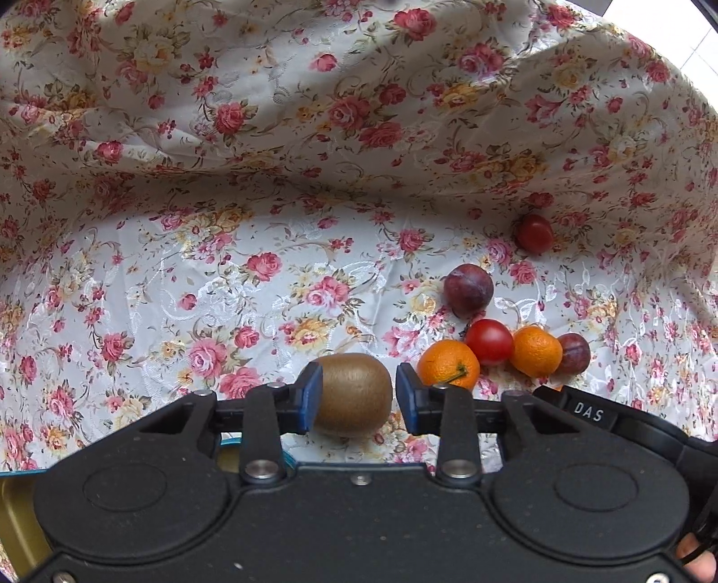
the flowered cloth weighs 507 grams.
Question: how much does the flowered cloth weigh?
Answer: the flowered cloth weighs 507 grams.

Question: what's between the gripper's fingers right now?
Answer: a brown, rounded thing that looks like a kiwi is between the fingers.

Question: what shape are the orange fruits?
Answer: they're roundish, like slightly squashed balls.

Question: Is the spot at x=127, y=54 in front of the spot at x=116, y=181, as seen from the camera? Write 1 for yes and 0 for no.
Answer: 1

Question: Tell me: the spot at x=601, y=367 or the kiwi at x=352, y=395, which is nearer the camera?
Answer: kiwi at x=352, y=395

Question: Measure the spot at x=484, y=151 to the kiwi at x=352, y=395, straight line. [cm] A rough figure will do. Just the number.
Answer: 20

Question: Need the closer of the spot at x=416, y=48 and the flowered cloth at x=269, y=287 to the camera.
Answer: spot at x=416, y=48

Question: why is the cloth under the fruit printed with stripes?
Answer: it isn't striped, it's printed with flowers.

